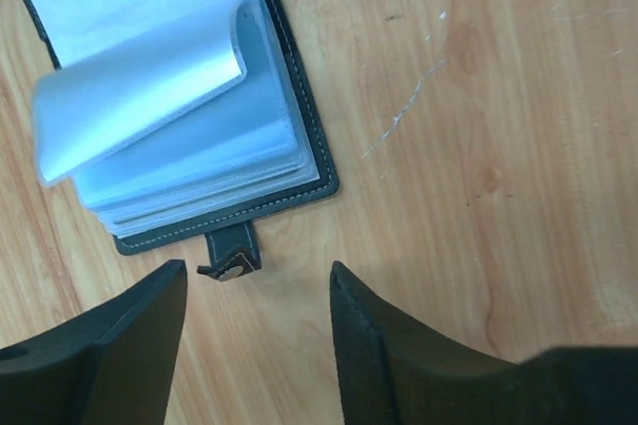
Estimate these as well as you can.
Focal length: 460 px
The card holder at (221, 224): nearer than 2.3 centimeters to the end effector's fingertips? No.
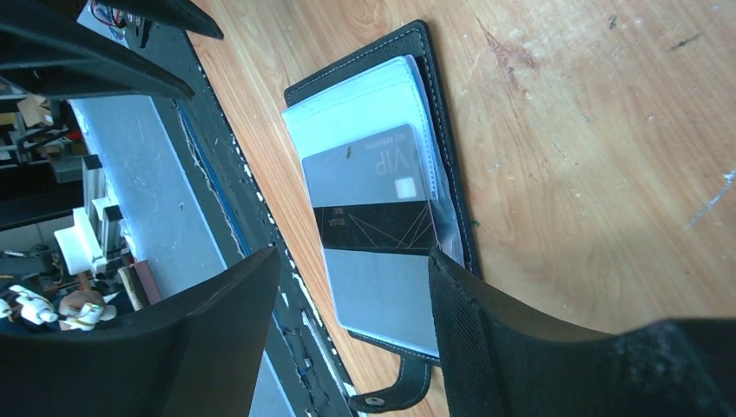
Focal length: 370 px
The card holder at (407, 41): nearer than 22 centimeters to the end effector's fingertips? Yes.
